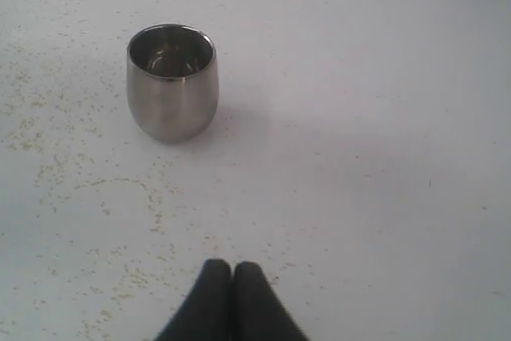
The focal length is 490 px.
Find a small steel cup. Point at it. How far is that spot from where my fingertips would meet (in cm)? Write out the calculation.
Where the fingertips would meet: at (229, 297), depth ≈ 12.0 cm
Small steel cup: at (171, 66), depth ≈ 40.7 cm
Ahead = object depth - fingertip depth = 40.7 - 12.0 = 28.7 cm
Right of the fingertips ≈ -4.9 cm
Down from the fingertips ≈ -11.4 cm
Straight-line distance = sqrt(ahead^2 + right^2 + down^2) = sqrt(28.7^2 + (-4.9)^2 + (-11.4)^2) = 31.3 cm
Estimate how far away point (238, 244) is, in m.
0.36
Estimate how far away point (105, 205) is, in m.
0.37
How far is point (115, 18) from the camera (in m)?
0.52
